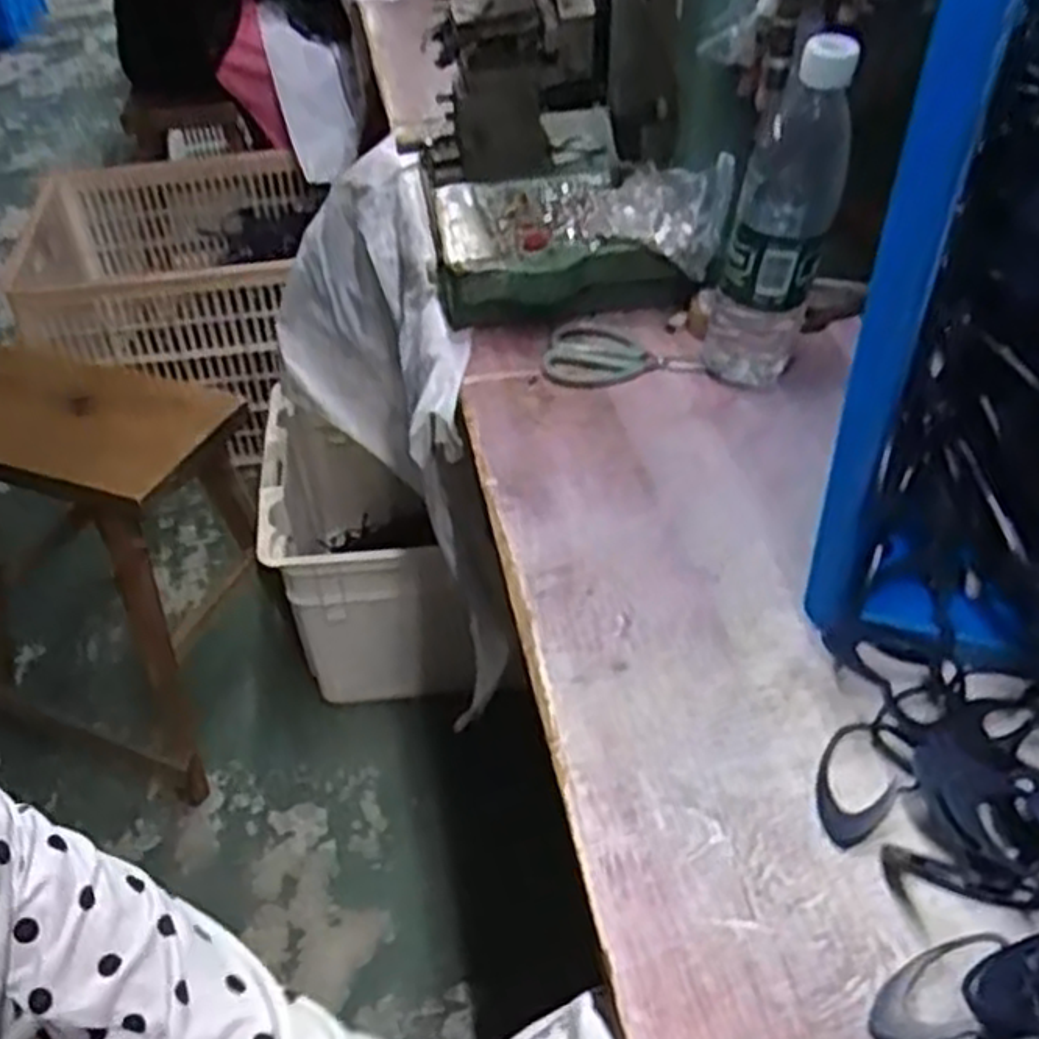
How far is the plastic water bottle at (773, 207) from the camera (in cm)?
73.5
